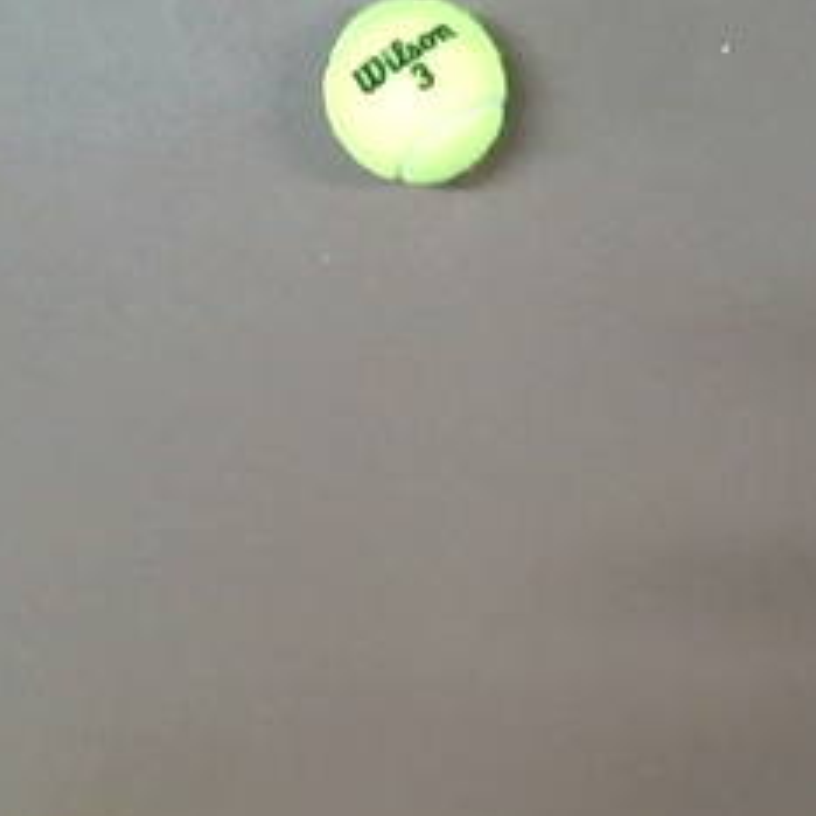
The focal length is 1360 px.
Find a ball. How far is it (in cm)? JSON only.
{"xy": [411, 82], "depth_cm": 48.8}
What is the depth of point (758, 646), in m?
0.610
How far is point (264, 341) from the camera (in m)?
0.579
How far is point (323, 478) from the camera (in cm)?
59.5
